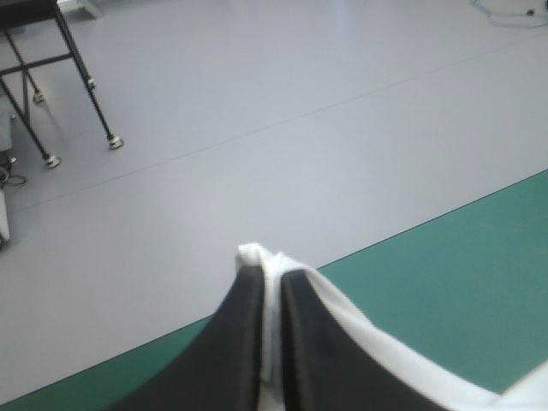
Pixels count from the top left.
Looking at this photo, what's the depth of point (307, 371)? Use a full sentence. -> Point (307, 371) has a depth from the camera of 7.0 cm.
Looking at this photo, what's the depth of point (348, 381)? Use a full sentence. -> Point (348, 381) has a depth from the camera of 6.6 cm.
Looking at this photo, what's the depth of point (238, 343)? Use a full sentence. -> Point (238, 343) has a depth from the camera of 7.8 cm.
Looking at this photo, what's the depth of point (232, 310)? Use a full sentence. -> Point (232, 310) has a depth from the camera of 9.2 cm.
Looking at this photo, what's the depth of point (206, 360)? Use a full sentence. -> Point (206, 360) has a depth from the camera of 7.4 cm.
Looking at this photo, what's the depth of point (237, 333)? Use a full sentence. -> Point (237, 333) has a depth from the camera of 8.2 cm.
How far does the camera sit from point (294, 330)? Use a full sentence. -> The estimated depth of point (294, 330) from the camera is 8.4 cm.
